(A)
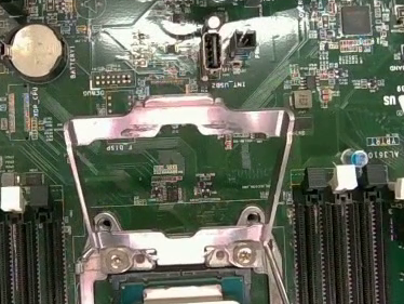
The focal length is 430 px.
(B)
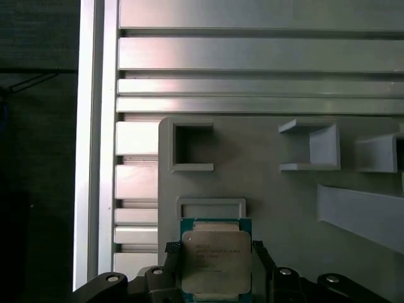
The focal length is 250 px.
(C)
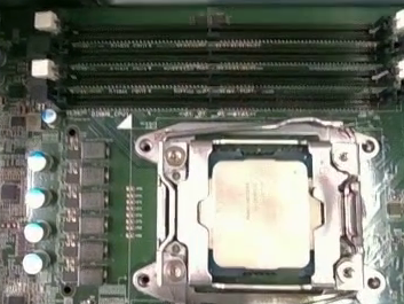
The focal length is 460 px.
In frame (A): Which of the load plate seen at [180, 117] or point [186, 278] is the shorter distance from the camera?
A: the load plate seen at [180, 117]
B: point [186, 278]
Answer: A: the load plate seen at [180, 117]
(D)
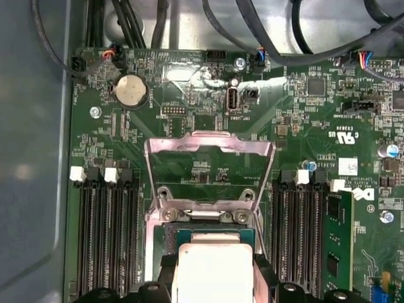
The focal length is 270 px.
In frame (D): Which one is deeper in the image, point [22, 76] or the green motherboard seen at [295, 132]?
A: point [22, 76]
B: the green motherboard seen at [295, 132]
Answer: B: the green motherboard seen at [295, 132]
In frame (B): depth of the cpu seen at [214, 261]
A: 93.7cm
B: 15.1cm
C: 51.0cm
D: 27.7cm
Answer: B: 15.1cm
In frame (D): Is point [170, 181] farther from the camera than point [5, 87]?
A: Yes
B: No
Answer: A: Yes
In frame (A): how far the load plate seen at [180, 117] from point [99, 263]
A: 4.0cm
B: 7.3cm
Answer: B: 7.3cm
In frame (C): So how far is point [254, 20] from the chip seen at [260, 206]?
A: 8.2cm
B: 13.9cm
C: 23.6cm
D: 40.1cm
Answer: A: 8.2cm
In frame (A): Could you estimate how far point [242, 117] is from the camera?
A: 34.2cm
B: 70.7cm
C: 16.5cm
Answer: C: 16.5cm
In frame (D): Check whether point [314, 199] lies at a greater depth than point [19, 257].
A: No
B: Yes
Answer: B: Yes
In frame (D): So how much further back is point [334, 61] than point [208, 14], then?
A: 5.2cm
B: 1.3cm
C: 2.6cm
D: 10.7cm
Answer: A: 5.2cm
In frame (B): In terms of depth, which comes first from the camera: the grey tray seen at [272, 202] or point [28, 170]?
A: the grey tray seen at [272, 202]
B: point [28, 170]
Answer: A: the grey tray seen at [272, 202]
